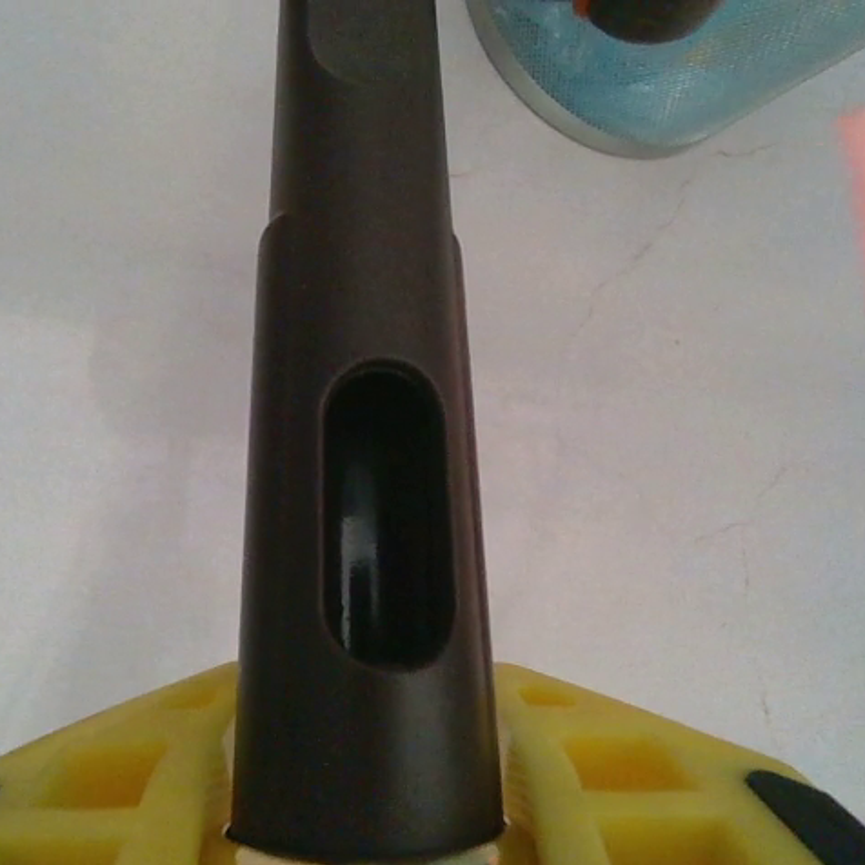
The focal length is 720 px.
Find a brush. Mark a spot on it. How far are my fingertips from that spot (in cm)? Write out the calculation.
Where the fingertips would meet: pixel (371, 701), depth ~ 9.4 cm
Brush: pixel (358, 364), depth ~ 7.1 cm
Forward = object depth - fingertip depth = 7.1 - 9.4 = -2.3 cm
Right of the fingertips ~ -0.2 cm
Down from the fingertips ~ -4.2 cm
Distance = sqrt(forward**2 + right**2 + down**2) = sqrt((-2.3)**2 + (-0.2)**2 + (-4.2)**2) = 4.8 cm
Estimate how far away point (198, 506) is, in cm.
34.4
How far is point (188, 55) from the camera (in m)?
0.372
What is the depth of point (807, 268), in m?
0.475
